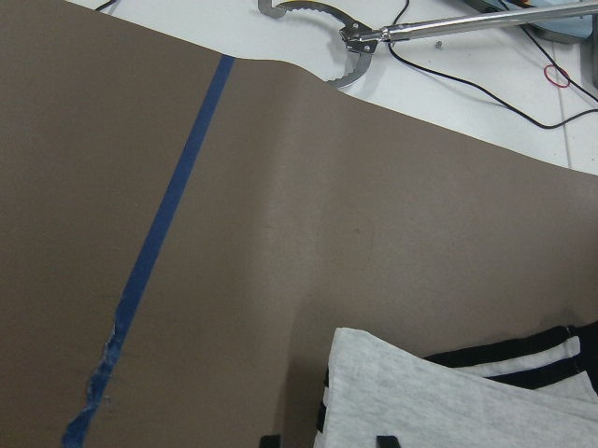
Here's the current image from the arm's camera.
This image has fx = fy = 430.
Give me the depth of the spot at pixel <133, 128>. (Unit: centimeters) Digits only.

27.9

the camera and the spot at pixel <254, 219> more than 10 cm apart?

Yep.

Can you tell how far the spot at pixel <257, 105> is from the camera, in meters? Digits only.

0.312

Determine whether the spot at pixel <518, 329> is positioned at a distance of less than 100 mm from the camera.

Nope.

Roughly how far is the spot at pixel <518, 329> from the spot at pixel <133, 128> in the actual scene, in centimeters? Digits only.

28.1

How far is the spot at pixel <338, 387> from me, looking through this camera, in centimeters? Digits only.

22.8

